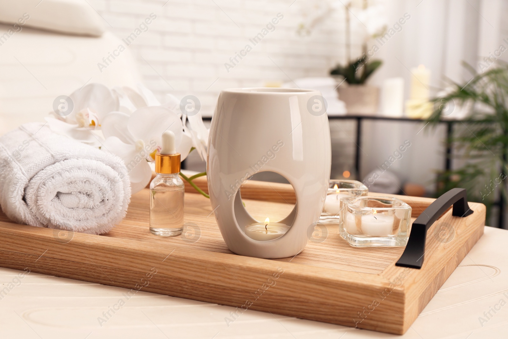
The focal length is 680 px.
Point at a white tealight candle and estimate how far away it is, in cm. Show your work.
Position in the image: (266, 230)
Opposite edges: (245, 232), (289, 228)
Apparent span = √((289 - 245)² + (232 - 228)²) = 44 px
True span ≈ 3.7 cm
Depth = focal length × true span / apparent span = 680 × 3.7 / 44 = 57.2 cm
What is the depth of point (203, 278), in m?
0.53
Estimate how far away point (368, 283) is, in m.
0.49
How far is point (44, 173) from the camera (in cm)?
58.5
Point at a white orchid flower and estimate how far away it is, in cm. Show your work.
Position in the image: (142, 139)
Opposite edges: (104, 149), (182, 126)
Apparent span = √((182 - 104)² + (149 - 126)²) = 81 px
True span ≈ 8.0 cm
Depth = focal length × true span / apparent span = 680 × 8.0 / 81 = 67.2 cm
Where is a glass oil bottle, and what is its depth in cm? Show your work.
Position in the image: (167, 190)
Opposite edges: (165, 235), (168, 130)
Apparent span = √((168 - 165)² + (235 - 130)²) = 105 px
True span ≈ 9.5 cm
Depth = focal length × true span / apparent span = 680 × 9.5 / 105 = 61.5 cm
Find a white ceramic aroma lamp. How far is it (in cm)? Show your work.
Position in the image: (269, 149)
Opposite edges: (263, 257), (272, 88)
Apparent span = √((272 - 263)² + (257 - 88)²) = 169 px
True span ≈ 13.5 cm
Depth = focal length × true span / apparent span = 680 × 13.5 / 169 = 54.3 cm
